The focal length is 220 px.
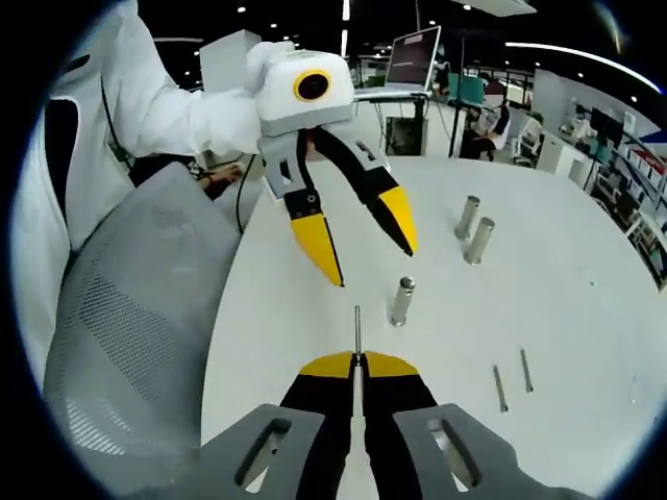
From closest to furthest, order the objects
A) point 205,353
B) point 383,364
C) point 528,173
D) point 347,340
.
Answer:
point 383,364 → point 347,340 → point 205,353 → point 528,173

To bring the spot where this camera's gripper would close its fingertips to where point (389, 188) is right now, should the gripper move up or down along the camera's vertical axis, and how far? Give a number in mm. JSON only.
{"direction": "up", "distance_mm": 109}

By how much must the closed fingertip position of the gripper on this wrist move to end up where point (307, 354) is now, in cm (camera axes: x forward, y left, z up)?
(6.6, 4.2, -3.2)

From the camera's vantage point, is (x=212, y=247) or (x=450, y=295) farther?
(x=212, y=247)

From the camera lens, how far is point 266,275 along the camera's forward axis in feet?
0.87

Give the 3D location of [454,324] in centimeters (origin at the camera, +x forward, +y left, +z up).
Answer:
(20.4, -11.1, -7.3)

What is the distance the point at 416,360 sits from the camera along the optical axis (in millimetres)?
181

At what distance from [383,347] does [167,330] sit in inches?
9.78

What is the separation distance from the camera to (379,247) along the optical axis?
0.29 meters

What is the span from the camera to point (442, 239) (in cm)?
29.9

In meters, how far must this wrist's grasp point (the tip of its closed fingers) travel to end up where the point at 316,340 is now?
0.09

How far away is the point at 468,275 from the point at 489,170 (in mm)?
439

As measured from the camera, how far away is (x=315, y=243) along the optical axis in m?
0.14

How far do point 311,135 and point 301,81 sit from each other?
6.1cm

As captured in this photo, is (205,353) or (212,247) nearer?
(205,353)

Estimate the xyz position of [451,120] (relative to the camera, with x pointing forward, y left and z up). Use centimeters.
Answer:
(159.9, -94.9, 123.6)

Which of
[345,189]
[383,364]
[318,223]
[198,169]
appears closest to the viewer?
[383,364]

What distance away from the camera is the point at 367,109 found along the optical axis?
1.10 metres

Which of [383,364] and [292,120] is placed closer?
[383,364]

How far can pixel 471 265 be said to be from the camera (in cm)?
26.0

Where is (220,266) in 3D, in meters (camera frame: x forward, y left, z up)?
(0.286, 0.188, -0.017)

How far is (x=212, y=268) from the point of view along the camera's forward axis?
27.4cm

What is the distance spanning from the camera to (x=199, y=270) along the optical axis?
0.26 meters

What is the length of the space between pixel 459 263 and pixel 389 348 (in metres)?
0.15

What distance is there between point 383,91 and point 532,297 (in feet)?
2.08

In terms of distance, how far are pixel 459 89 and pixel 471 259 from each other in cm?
177.2

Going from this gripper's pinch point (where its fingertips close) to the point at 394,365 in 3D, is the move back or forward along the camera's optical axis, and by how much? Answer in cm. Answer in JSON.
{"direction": "back", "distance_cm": 3.4}
